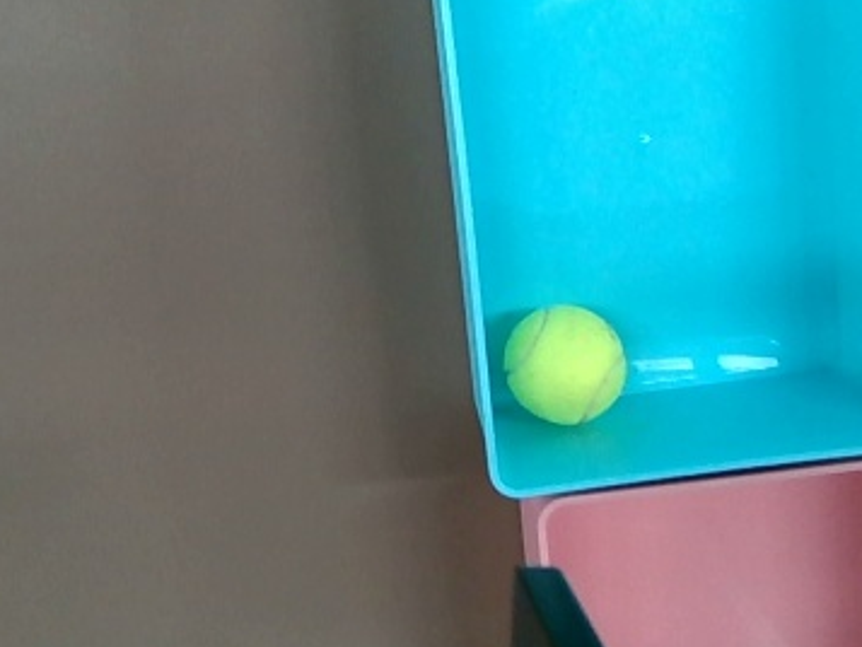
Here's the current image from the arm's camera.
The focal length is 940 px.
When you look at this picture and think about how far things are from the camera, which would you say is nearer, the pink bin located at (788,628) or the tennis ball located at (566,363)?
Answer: the tennis ball
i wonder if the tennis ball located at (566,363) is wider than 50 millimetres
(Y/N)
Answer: Y
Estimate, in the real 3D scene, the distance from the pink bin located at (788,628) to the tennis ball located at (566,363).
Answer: 24.9 centimetres
